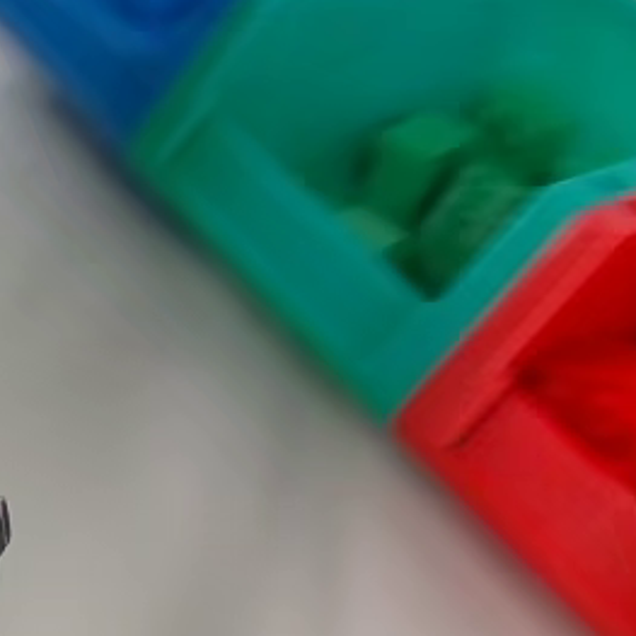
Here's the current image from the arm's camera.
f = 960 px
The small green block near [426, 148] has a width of 1 in.
